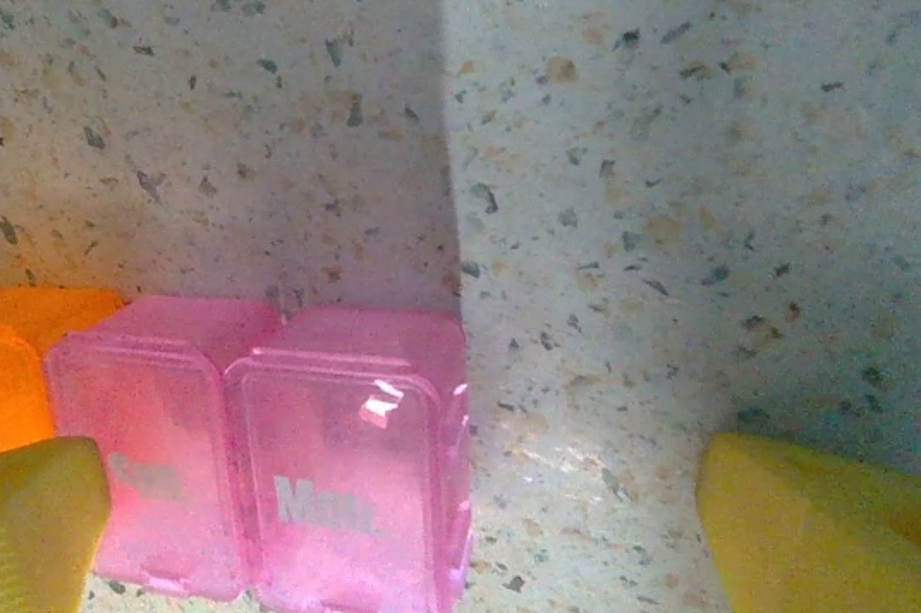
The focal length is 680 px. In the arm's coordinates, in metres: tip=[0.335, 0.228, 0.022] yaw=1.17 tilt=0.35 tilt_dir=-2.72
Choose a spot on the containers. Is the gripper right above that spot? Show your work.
Containers: pixel (337, 481)
Going straight down, the gripper lands at: (400, 469)
Gap right in the image ≈ -0.005 m
Gap up in the image ≈ 0.004 m
Image right, in the arm's axes = (cos(yaw), sin(yaw)) = (cos(1.17), sin(1.17)) = (0.390, 0.921)
Image up, in the arm's axes = (-sin(yaw), cos(yaw)) = (-0.921, 0.390)
Move = gap right × image right + gap up × image up = -0.005 × (0.390, 0.921) + 0.004 × (-0.921, 0.390) = (-0.006, -0.003) m
New position = tip + move = (0.335, 0.228) + (-0.006, -0.003) = (0.329, 0.225) m
Length of the move = √((-0.006)² + (-0.003)²) = 0.007 m
Lined up (within 0.02 m)? 0.007 < 0.02, so yes
